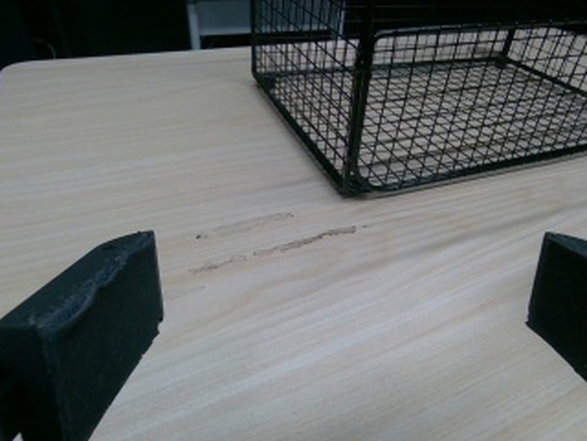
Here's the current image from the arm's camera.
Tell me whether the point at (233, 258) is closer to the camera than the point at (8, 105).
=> Yes
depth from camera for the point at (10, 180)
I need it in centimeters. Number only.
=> 25.5
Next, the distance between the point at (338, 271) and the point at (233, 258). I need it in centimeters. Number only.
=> 5.5
